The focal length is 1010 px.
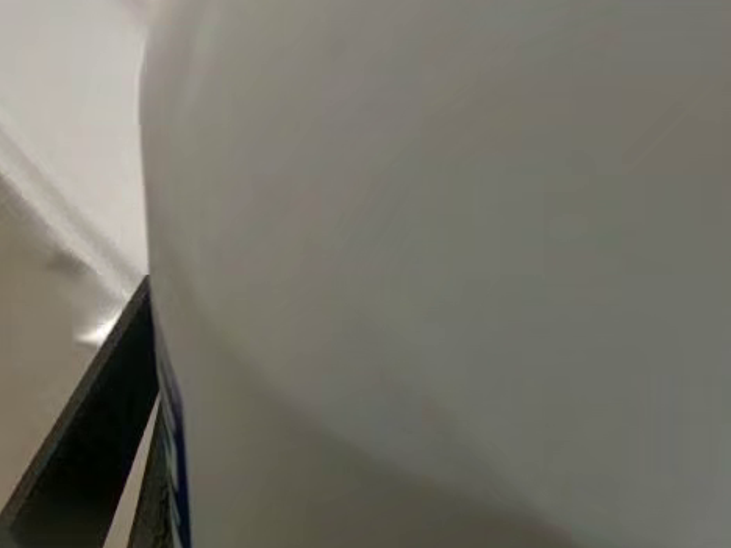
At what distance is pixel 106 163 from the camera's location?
11.43 inches

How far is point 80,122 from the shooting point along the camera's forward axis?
0.942 ft

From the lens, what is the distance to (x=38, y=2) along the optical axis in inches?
10.88

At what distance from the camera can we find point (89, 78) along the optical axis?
0.28 meters

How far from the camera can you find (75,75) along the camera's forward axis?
0.28 metres
